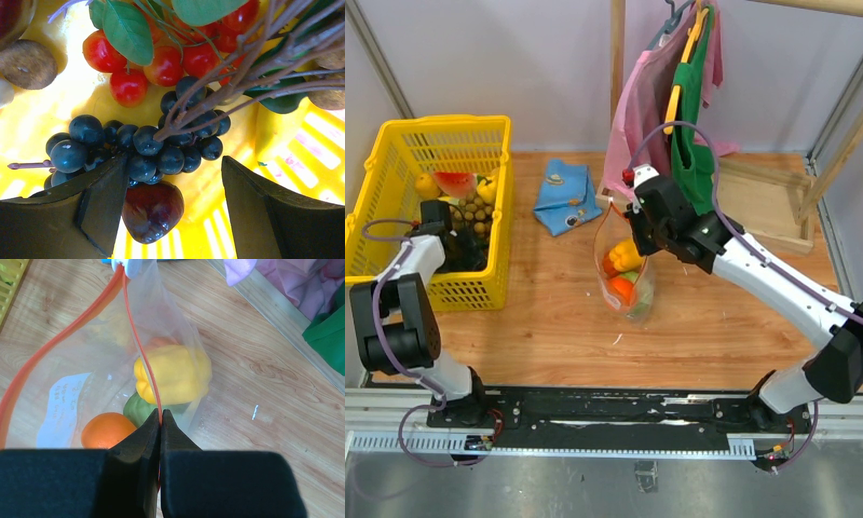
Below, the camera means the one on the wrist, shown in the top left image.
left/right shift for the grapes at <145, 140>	1.6cm to the left
